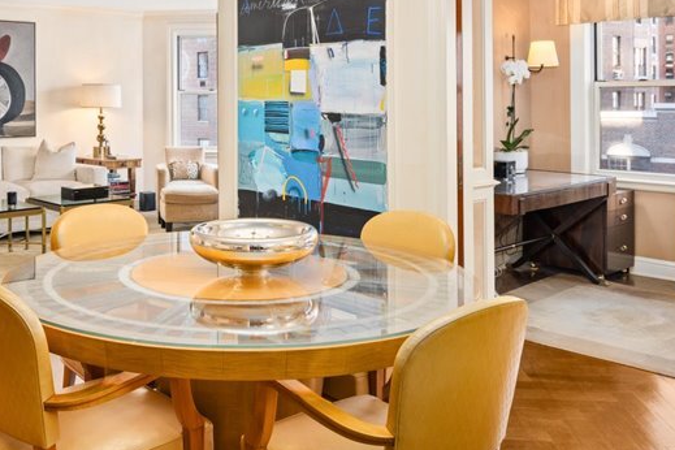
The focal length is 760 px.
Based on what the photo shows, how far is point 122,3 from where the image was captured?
778cm

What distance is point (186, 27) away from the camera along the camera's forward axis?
8.71 meters

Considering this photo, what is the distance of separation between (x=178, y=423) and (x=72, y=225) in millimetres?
1246

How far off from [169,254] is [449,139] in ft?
5.31

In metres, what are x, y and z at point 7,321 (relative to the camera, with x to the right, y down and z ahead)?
(-0.77, 0.23, 1.71)

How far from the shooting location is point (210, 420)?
7.79 ft

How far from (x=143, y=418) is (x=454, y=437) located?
2.71 ft

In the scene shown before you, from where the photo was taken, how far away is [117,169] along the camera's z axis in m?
7.97

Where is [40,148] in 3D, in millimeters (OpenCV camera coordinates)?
(-3105, -781, 7535)

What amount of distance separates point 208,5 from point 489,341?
7429mm

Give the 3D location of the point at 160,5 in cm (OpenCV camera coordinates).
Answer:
(-200, -248, 816)

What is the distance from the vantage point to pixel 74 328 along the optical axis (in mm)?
1904

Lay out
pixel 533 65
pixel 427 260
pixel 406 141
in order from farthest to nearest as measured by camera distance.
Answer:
pixel 533 65
pixel 406 141
pixel 427 260

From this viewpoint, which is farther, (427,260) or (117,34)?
(117,34)

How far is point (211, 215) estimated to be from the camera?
714 cm

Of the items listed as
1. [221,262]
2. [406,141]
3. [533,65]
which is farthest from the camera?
[533,65]

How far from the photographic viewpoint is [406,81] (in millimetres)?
3872

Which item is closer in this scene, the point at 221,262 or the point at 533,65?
the point at 221,262

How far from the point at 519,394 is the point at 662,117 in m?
3.11

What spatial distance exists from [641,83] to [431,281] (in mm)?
4036

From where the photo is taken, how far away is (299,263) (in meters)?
2.80

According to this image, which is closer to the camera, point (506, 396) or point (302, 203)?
point (506, 396)

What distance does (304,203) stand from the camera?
14.6ft
